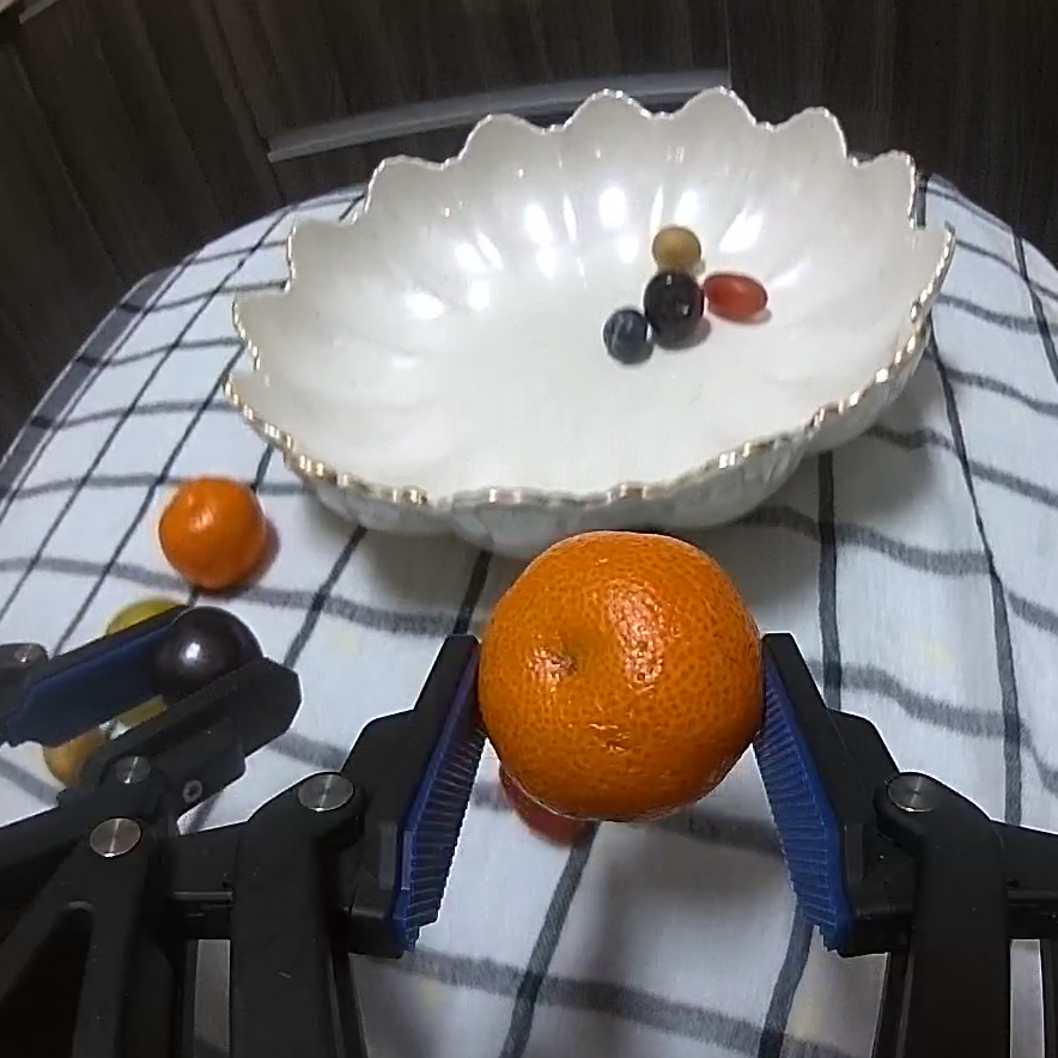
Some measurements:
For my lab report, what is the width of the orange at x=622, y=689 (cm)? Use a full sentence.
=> Side to side, the width of the orange at x=622, y=689 is about 4.2 cm.
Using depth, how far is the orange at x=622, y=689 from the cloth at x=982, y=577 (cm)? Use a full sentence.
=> The Euclidean distance from the orange at x=622, y=689 to the cloth at x=982, y=577 measures 15.3 cm.
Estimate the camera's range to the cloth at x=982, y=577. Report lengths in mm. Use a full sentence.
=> Looking through the camera, the cloth at x=982, y=577 is about 204 mm away.
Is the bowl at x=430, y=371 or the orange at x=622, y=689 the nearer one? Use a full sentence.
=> The nearer to the camera, of the bowl at x=430, y=371 and the orange at x=622, y=689, is the orange.
